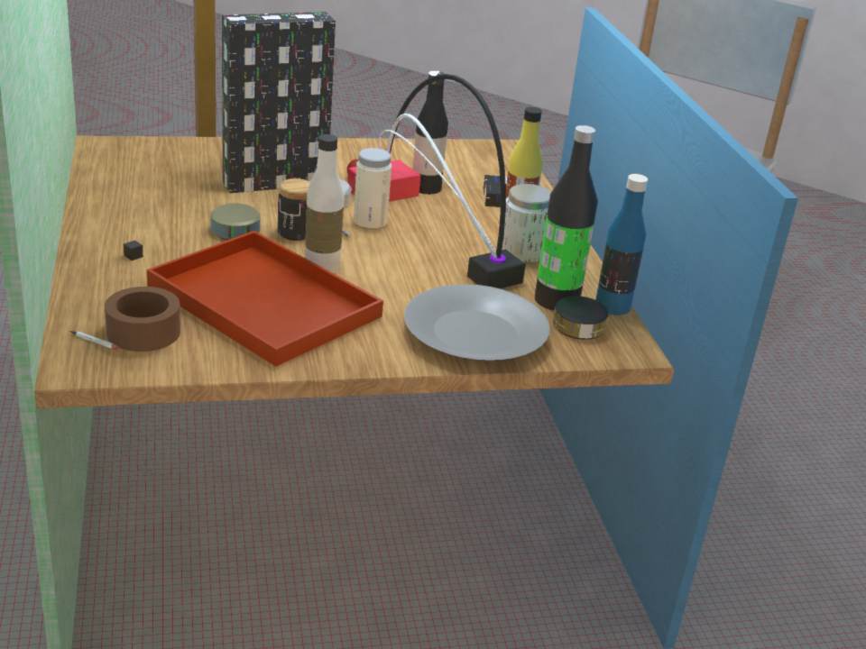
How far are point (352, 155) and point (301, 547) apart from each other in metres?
0.792

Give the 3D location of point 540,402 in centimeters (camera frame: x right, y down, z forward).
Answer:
(25.5, 18.5, 272.5)

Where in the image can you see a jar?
(526, 221)

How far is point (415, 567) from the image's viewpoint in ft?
7.240

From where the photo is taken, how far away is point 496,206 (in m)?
2.200

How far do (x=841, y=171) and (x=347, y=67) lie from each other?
6.422ft

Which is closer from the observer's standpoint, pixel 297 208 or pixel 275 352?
pixel 275 352

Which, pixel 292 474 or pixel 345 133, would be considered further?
pixel 345 133

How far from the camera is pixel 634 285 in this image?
1.868 metres

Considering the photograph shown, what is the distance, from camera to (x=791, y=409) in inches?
110.05

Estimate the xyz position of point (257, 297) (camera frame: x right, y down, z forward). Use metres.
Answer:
(-0.277, -0.042, 1.822)

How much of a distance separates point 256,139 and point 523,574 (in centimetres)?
96.6

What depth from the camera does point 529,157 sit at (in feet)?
6.655

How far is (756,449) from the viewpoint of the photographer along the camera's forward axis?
2.640 metres

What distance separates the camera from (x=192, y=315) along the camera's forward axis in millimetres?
1766

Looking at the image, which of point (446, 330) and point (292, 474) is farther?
point (292, 474)

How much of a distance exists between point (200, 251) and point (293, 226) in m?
0.182

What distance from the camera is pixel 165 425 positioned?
2518 millimetres

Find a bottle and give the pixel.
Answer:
[623, 251]
